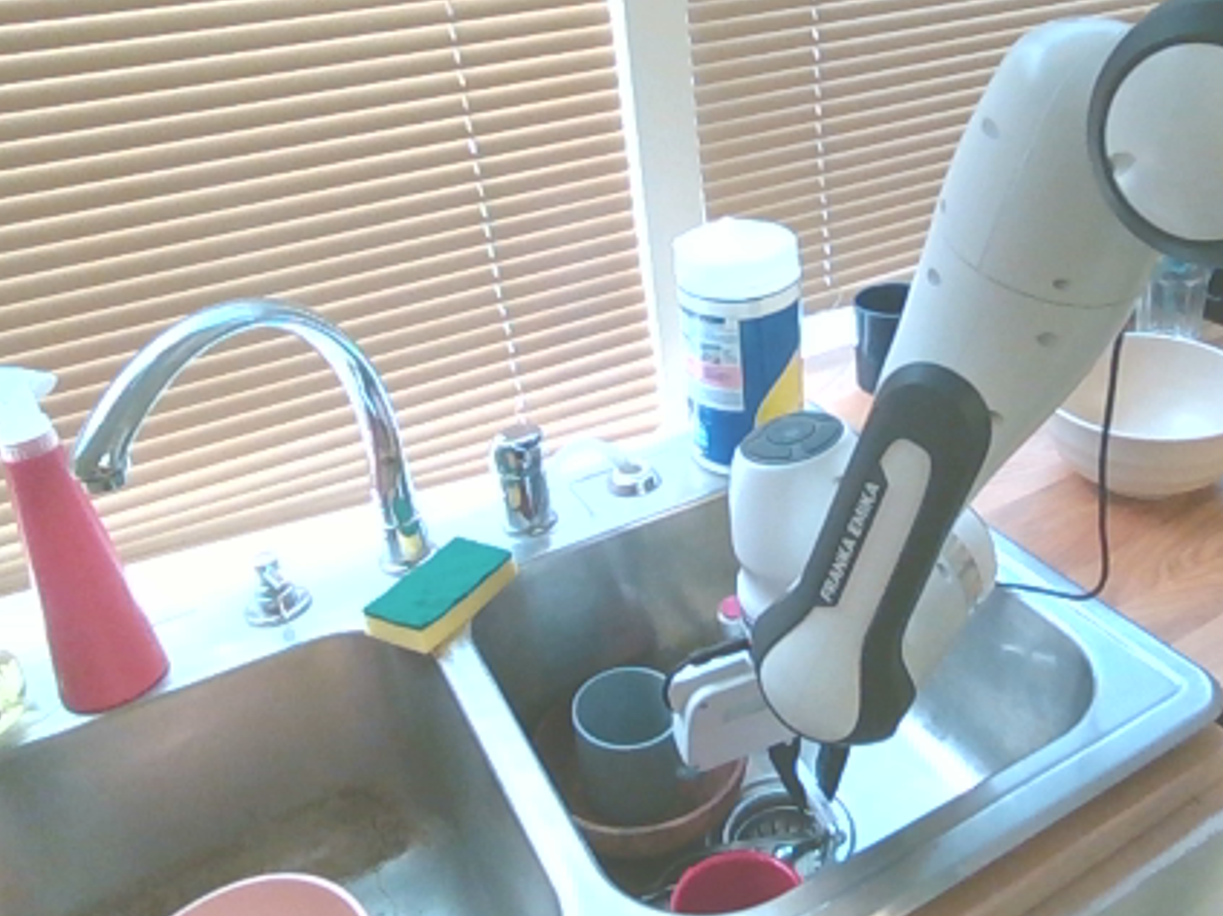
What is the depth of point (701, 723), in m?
0.790
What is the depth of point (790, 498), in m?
0.713
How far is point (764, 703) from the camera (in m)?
0.809
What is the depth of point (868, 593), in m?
0.602
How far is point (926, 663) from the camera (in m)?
0.649
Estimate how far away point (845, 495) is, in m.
0.595
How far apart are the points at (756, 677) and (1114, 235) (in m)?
0.434
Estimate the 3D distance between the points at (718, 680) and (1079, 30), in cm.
50.3
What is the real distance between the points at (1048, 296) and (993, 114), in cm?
8.9
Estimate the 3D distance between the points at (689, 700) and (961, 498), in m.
0.316
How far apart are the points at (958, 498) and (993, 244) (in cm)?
12.8
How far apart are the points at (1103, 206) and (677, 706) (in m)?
0.481
